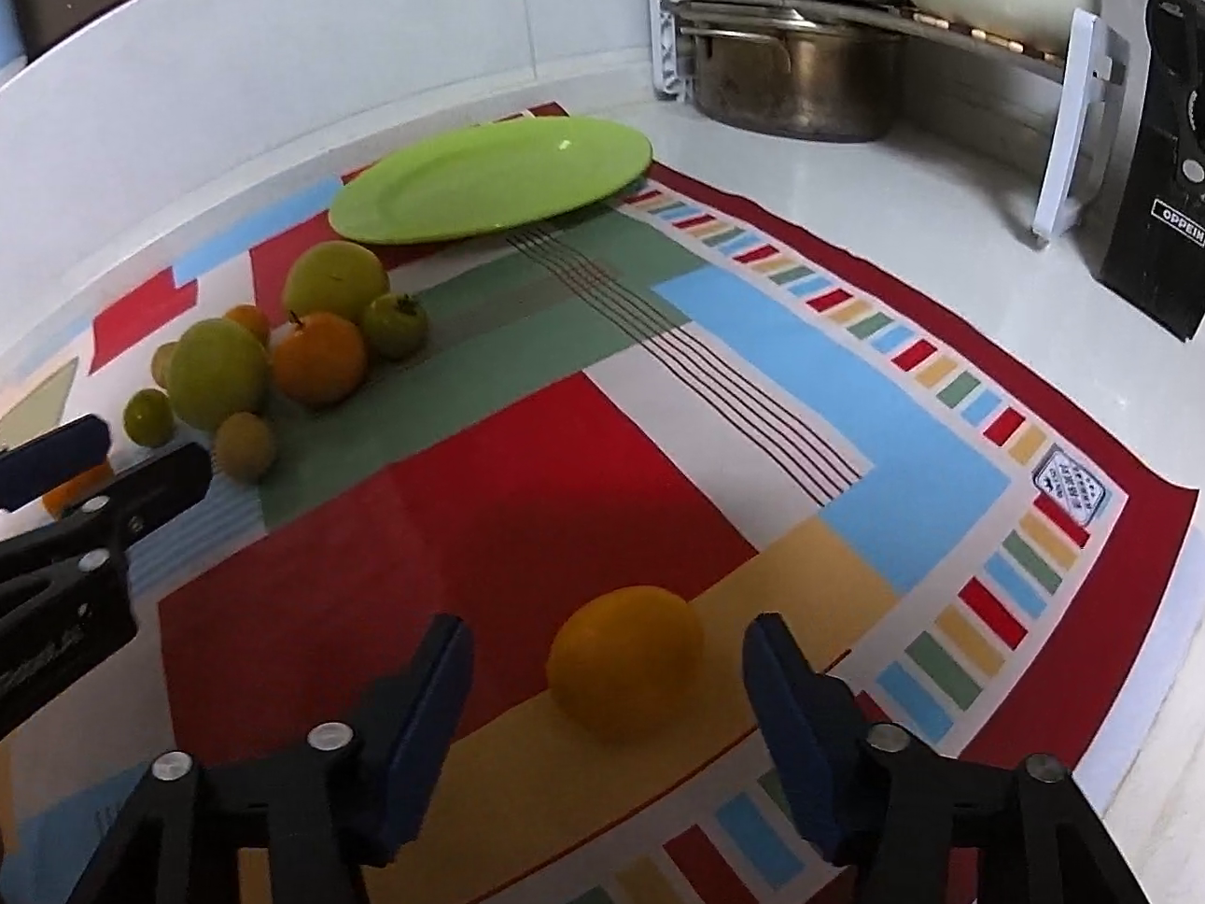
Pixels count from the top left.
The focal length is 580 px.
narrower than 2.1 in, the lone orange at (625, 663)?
yes
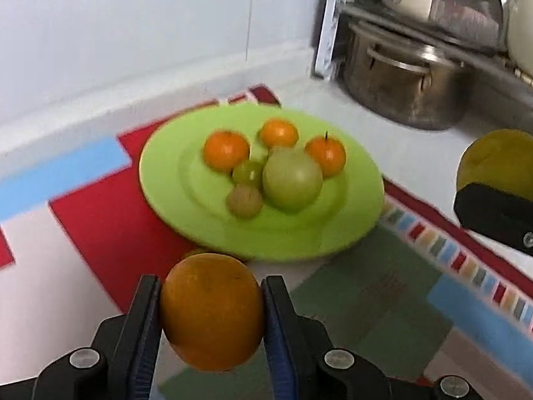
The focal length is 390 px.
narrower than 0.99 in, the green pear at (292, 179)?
no
